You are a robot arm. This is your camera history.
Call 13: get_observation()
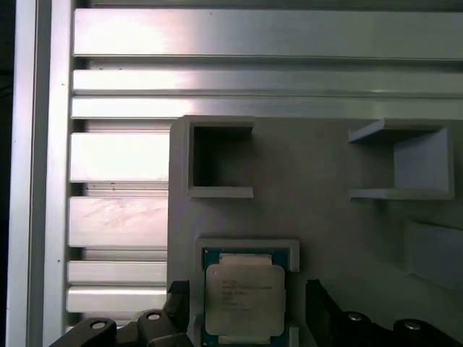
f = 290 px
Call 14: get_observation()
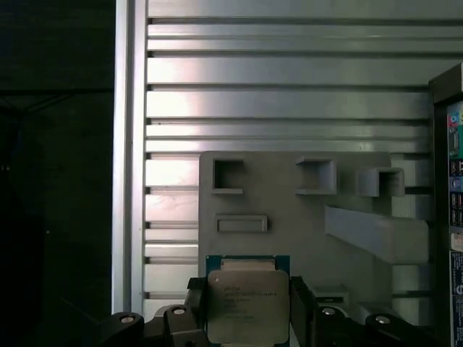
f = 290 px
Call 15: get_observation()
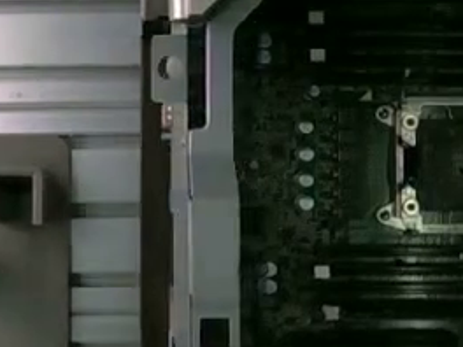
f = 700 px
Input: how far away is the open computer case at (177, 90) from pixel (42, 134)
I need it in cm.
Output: 16.6 cm
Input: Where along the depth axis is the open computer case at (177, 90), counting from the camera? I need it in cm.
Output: 24.8 cm
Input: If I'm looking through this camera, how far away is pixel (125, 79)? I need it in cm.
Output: 40.1 cm
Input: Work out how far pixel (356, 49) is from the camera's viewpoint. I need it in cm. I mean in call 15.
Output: 39.5 cm
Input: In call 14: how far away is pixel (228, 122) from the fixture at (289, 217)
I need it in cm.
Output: 12.9 cm
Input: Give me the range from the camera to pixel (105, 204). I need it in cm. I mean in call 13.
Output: 17.7 cm
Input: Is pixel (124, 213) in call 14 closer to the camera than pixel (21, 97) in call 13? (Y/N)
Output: N
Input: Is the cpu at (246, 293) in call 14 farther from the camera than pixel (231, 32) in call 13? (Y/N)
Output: N
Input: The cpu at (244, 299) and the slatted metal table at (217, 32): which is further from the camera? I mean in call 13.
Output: The slatted metal table
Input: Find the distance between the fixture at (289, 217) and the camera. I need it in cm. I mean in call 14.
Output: 32.1 cm
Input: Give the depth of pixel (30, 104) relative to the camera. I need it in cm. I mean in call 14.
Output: 110.5 cm
